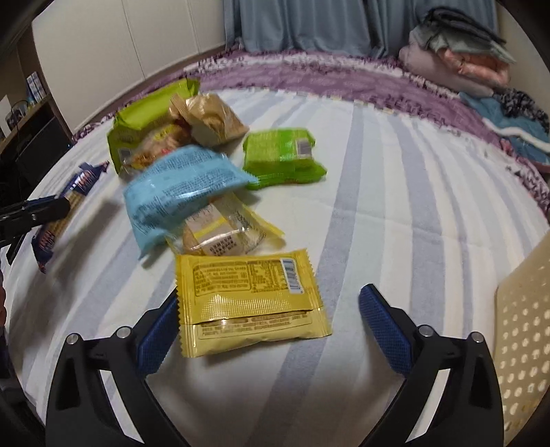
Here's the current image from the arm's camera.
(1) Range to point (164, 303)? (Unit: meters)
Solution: Approximately 0.090 meters.
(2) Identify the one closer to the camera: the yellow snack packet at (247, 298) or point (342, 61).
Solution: The yellow snack packet at (247, 298) is nearer.
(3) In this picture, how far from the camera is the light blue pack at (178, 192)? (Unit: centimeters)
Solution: About 13.4 centimeters.
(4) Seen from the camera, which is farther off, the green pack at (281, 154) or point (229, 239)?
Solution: It's the green pack at (281, 154).
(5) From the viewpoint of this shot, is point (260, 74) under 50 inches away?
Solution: Yes.
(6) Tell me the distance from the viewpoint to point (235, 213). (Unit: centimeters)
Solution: Somewhere near 13.3 centimeters.
